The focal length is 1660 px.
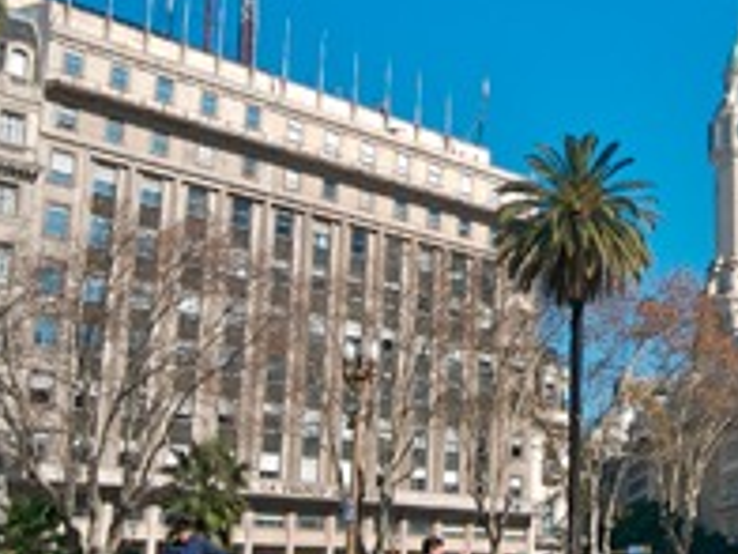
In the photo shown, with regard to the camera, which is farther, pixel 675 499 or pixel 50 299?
pixel 675 499

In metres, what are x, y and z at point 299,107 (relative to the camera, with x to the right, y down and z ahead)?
(-3.08, -7.88, 78.78)

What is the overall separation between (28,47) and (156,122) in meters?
6.79

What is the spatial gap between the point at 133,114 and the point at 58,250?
7859 millimetres

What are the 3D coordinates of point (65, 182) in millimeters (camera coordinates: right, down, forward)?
(-11650, -3799, 69139)

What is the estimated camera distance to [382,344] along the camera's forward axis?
6167 cm

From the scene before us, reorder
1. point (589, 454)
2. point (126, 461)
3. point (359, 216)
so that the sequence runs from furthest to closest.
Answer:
point (359, 216) → point (589, 454) → point (126, 461)

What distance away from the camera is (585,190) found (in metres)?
46.9

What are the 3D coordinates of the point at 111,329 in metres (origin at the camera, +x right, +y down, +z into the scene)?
(-6.66, 1.35, 46.66)

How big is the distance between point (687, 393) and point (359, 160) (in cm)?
2758

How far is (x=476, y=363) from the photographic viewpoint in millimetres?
59234

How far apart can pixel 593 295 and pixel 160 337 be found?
40.0 ft

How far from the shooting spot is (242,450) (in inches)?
2728

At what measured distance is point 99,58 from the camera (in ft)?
233

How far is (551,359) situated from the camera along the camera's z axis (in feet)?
193

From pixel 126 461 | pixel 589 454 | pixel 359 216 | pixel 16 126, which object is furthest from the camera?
pixel 359 216

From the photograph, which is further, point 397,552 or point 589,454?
point 397,552

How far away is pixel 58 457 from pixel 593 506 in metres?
20.9

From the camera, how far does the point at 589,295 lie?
156 ft

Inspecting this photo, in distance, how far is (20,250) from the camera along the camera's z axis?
193 ft

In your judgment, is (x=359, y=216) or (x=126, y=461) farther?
(x=359, y=216)

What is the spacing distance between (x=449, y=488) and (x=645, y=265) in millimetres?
33673

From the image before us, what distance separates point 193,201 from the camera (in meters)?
74.0
